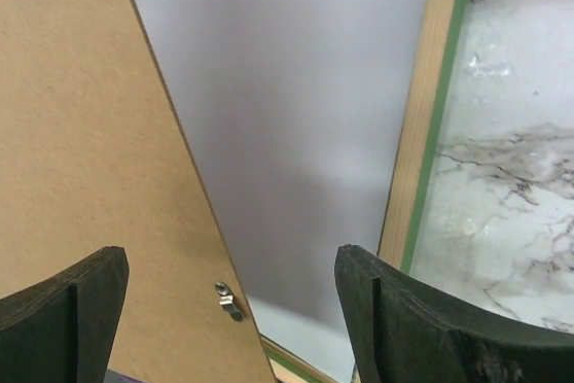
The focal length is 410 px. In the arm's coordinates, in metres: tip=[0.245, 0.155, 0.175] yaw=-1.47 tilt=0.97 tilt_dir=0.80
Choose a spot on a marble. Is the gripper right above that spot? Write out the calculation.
Marble: pixel (495, 245)
Where the gripper would land: (398, 198)
Error right in the picture ≈ 0.054 m
Error up in the picture ≈ -0.025 m
Picture right, in the arm's axes = (cos(yaw), sin(yaw)) = (cos(-1.47), sin(-1.47)) = (0.101, -0.995)
Picture up, in the arm's axes = (-sin(yaw), cos(yaw)) = (0.995, 0.101)
Move = error right × picture right + error up × picture up = 0.054 × (0.101, -0.995) + (-0.025) × (0.995, 0.101) = (-0.019, -0.056) m
New position = tip + move = (0.245, 0.155) + (-0.019, -0.056) = (0.226, 0.099) m
Length of the move = √((-0.019)² + (-0.056)²) = 0.059 m
Lined up (within 0.02 m)? 0.059 ≥ 0.02, so no
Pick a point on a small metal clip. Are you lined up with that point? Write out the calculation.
Small metal clip: pixel (227, 300)
Where the gripper would land: (398, 198)
Error right in the picture ≈ -0.030 m
Error up in the picture ≈ -0.035 m
Picture right, in the arm's axes = (cos(yaw), sin(yaw)) = (cos(-1.47), sin(-1.47)) = (0.101, -0.995)
Picture up, in the arm's axes = (-sin(yaw), cos(yaw)) = (0.995, 0.101)
Move = error right × picture right + error up × picture up = -0.030 × (0.101, -0.995) + (-0.035) × (0.995, 0.101) = (-0.038, 0.026) m
New position = tip + move = (0.245, 0.155) + (-0.038, 0.026) = (0.207, 0.181) m
Length of the move = √((-0.038)² + 0.026²) = 0.046 m
Lined up (within 0.02 m)? 0.046 ≥ 0.02, so no
